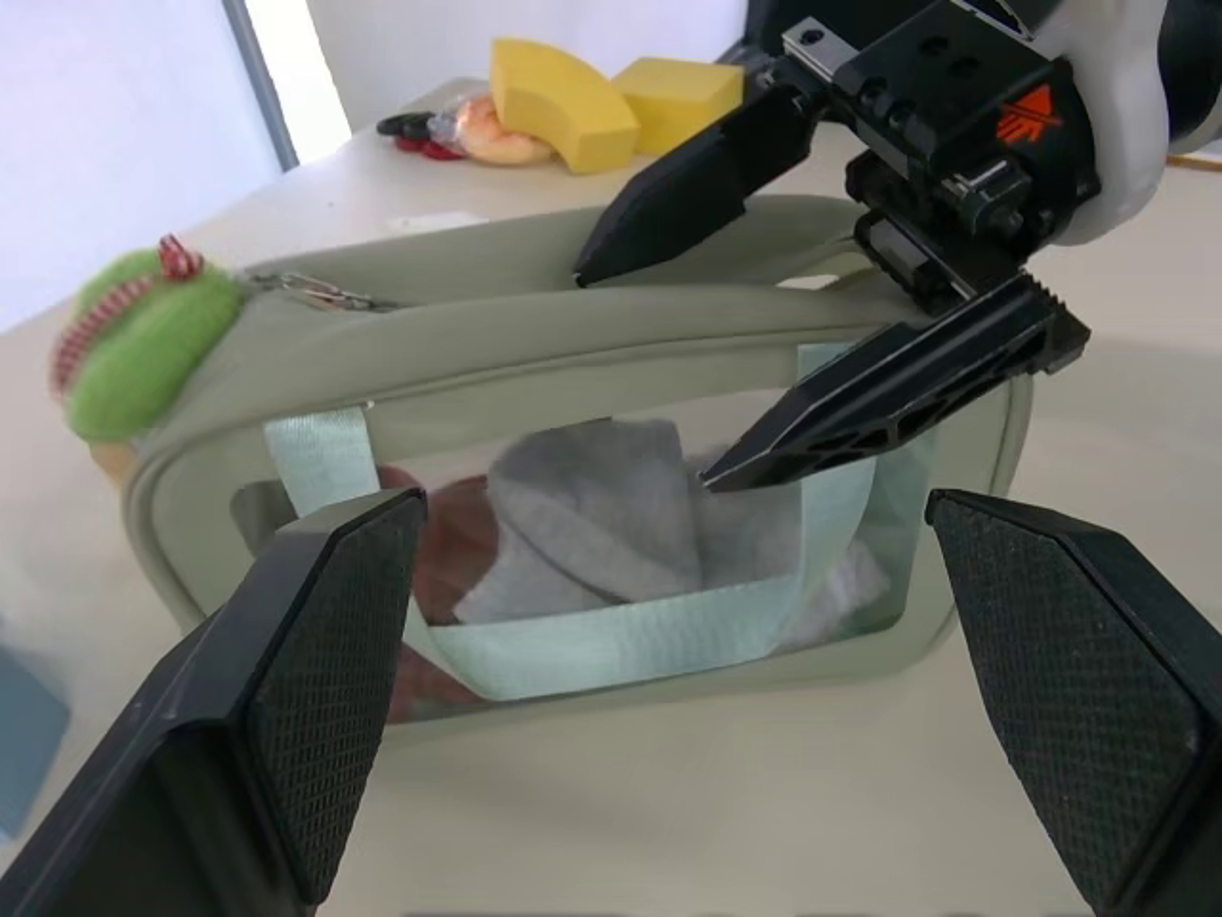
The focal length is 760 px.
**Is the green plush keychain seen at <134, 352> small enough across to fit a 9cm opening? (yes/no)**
yes

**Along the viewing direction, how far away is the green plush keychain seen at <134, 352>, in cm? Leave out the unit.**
19.3

